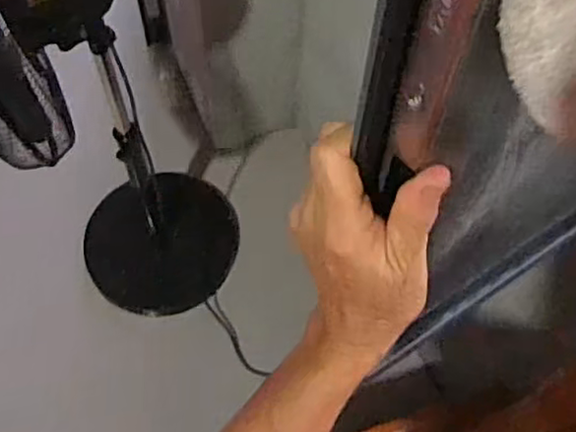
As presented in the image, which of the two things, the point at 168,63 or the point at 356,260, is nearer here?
the point at 356,260

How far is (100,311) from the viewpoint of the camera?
6.440ft

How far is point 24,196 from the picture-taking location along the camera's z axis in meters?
2.005

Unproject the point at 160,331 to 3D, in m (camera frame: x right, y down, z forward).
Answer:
(-0.362, 0.320, 1.918)

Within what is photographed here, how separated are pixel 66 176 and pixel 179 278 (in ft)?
1.610

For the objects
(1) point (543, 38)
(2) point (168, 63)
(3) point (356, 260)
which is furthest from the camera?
(2) point (168, 63)

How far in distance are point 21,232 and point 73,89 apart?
461 millimetres

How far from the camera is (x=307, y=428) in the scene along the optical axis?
38.0cm

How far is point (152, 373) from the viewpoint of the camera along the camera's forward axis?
6.290ft

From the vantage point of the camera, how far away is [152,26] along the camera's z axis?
2088 millimetres

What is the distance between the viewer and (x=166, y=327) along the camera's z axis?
1.919 m

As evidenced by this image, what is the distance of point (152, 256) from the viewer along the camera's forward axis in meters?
1.873

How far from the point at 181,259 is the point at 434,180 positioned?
5.349ft

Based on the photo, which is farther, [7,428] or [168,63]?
[168,63]

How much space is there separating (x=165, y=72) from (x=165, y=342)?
87.7 cm

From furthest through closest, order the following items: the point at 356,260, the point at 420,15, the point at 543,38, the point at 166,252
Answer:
the point at 166,252 → the point at 356,260 → the point at 420,15 → the point at 543,38

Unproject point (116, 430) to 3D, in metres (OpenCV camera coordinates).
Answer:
(-0.479, 0.589, 1.918)

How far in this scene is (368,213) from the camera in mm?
328

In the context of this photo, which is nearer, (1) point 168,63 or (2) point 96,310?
(2) point 96,310

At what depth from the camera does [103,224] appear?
186.3 centimetres

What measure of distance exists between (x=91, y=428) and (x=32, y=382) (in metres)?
0.218

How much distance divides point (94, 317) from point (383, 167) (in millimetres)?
1774

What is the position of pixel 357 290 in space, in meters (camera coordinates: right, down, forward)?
(0.033, 0.036, 0.345)
